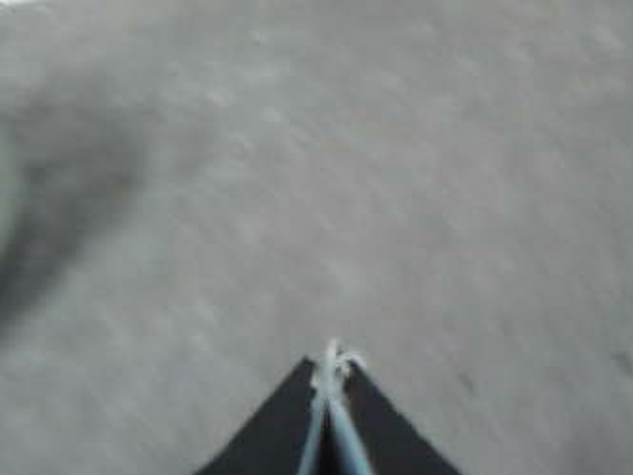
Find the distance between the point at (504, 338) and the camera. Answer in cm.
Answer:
30.8cm.
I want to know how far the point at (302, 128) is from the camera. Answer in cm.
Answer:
47.3cm.
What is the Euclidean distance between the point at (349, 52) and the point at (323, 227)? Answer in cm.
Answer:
18.7cm.
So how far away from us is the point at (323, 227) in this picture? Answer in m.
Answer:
0.390m.
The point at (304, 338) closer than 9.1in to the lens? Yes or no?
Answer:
No.
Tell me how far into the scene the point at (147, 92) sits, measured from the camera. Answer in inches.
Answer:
22.1in.
